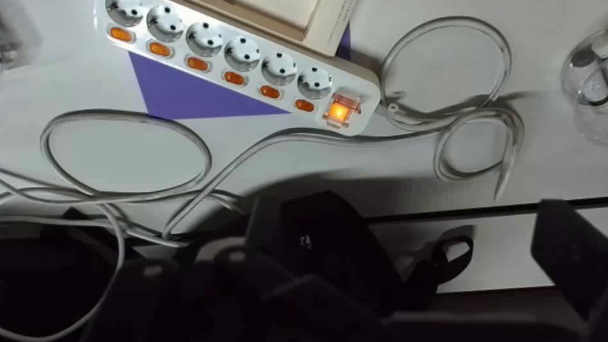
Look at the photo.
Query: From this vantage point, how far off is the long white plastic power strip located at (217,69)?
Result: Roughly 52.1 centimeters.
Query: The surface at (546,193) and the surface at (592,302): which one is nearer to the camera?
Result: The surface at (592,302).
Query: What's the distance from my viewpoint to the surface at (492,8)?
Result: Roughly 49.7 centimeters.
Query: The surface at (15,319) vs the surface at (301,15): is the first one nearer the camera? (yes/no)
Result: No.
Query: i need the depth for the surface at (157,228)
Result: Roughly 71.7 centimeters.
